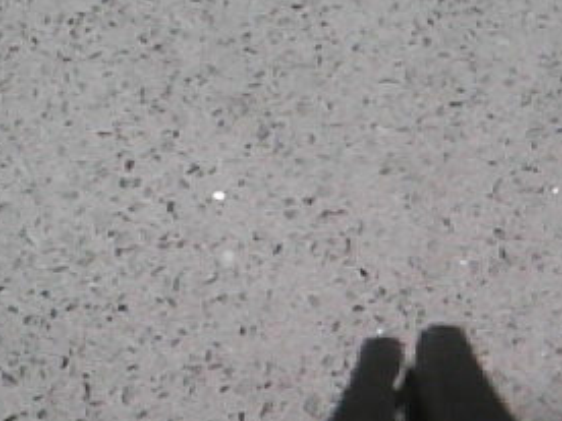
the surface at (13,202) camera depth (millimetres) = 237
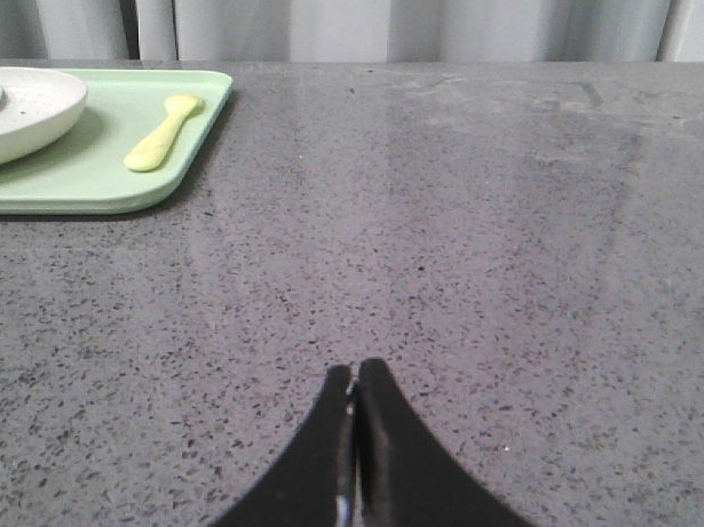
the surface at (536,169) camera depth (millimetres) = 369
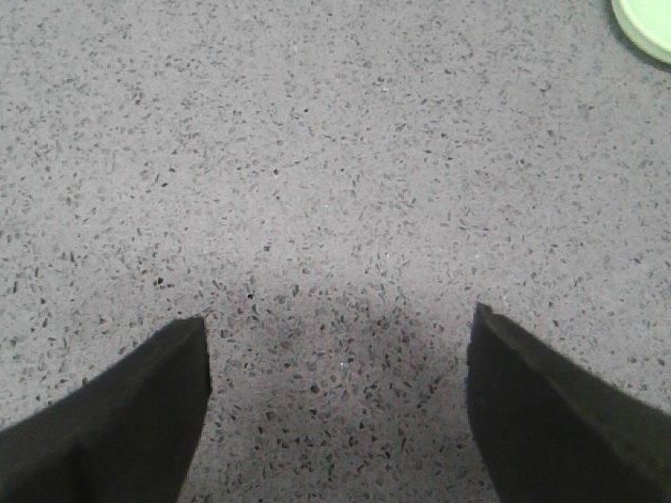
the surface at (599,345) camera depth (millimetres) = 201
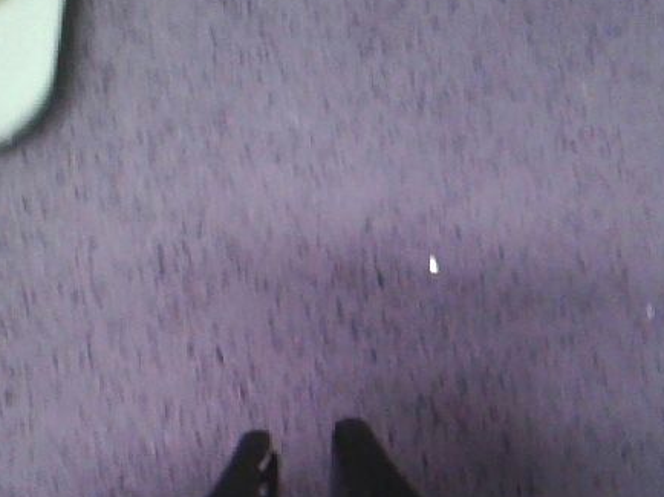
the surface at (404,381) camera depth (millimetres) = 243
